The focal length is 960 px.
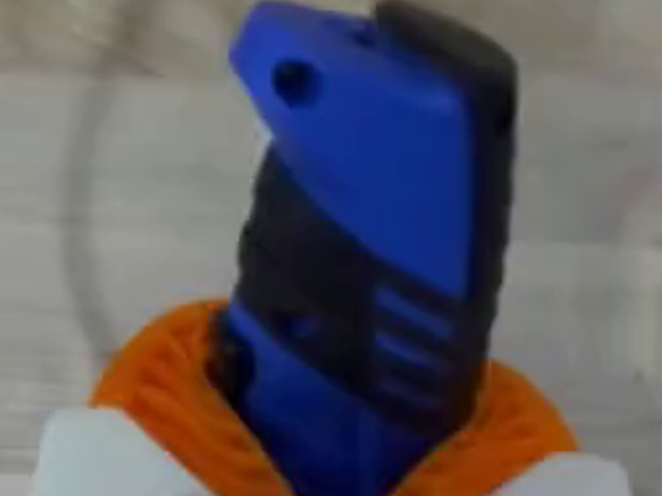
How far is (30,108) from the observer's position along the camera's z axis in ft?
0.990

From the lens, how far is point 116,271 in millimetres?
316

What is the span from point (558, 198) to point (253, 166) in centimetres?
10.0

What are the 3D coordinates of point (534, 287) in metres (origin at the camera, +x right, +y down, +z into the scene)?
(0.068, 0.013, 0.324)

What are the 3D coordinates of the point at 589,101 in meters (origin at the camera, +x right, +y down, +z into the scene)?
(0.082, -0.047, 0.310)

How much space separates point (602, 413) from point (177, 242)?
158 mm

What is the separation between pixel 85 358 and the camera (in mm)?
323

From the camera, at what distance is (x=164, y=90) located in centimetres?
30.2

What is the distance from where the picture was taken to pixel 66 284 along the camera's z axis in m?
0.317

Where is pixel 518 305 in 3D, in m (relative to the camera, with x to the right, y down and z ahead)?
(0.063, 0.020, 0.326)

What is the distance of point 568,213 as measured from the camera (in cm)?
31.9

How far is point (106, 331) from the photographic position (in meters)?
0.321

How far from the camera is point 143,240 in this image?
31.4 cm

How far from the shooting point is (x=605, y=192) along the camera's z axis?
12.50 inches
